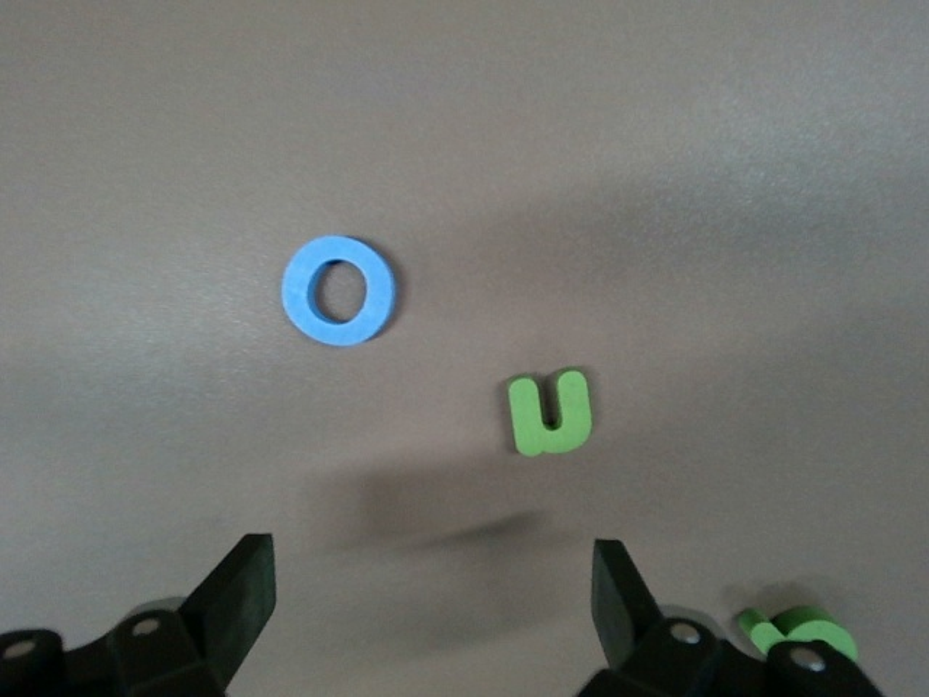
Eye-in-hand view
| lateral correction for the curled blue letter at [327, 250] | Left. |
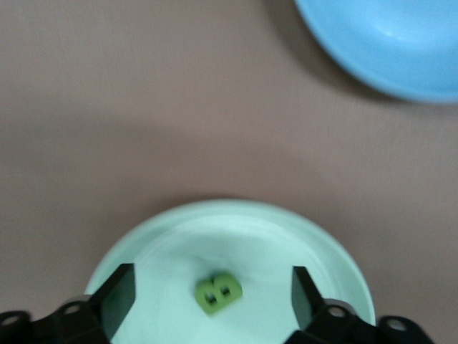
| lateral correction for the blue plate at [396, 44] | Right. |
